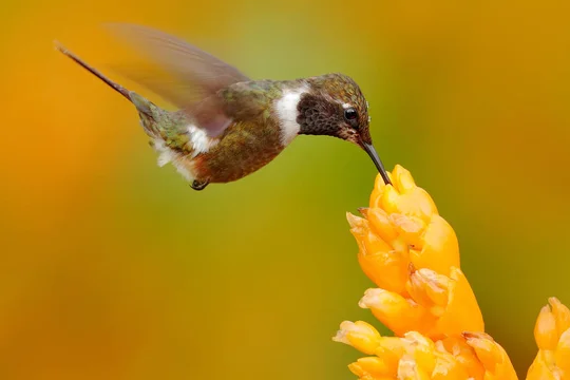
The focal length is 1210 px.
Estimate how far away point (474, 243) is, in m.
0.337
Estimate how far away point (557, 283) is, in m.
0.330
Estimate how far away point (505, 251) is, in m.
0.337
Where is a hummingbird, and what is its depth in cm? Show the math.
Location: (232, 109)
Edge pixels: (58, 49), (368, 137)
Size in pixels = √((368 − 58)² + (137 − 49)²) = 322 px
Real size ≈ 6.9 cm
Depth = focal length × real size / size in pixels = 1210 × 6.9 / 322 = 25.9 cm
